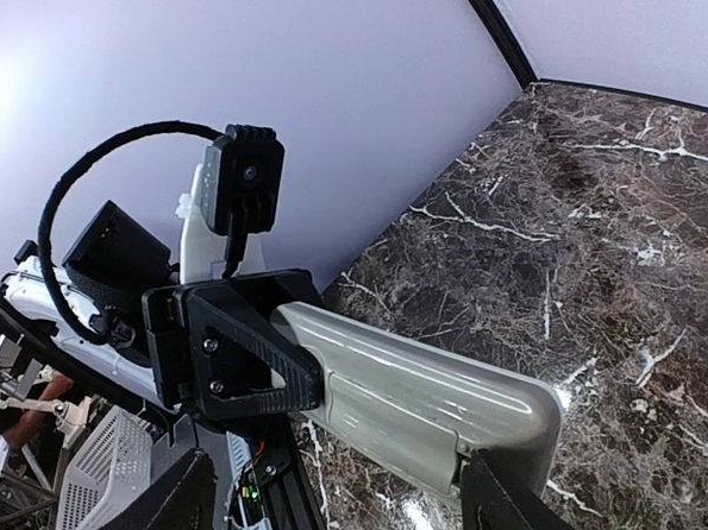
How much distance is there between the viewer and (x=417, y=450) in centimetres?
11.3

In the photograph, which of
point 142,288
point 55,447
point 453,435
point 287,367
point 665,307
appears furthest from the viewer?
point 55,447

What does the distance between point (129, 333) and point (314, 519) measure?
308mm

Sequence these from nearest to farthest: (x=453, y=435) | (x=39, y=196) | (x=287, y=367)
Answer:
(x=453, y=435), (x=287, y=367), (x=39, y=196)

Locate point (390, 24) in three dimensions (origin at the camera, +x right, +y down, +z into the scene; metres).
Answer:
(0.064, -0.400, 0.597)

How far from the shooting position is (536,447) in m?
0.09

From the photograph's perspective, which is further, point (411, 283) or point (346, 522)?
point (411, 283)

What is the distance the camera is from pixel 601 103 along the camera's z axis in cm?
51.4

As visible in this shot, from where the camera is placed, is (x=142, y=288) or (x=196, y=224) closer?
(x=196, y=224)

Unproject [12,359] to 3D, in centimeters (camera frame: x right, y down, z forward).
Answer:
(-74.9, 20.9, 66.0)

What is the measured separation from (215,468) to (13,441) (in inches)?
41.90

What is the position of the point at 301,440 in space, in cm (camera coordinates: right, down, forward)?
(-6.9, 23.7, 51.3)

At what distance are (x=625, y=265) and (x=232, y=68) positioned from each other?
0.58 m

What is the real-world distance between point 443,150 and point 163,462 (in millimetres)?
813

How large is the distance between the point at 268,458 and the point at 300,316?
444 millimetres

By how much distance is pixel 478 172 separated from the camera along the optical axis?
0.62 meters

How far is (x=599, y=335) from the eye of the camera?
343mm

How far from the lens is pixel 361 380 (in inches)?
5.10

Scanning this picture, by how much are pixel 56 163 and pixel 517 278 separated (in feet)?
2.19

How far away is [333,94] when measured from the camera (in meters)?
0.61

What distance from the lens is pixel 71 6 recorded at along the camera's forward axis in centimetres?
40.8

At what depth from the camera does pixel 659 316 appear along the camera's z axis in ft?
1.01

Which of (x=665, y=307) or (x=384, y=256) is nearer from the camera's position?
(x=665, y=307)
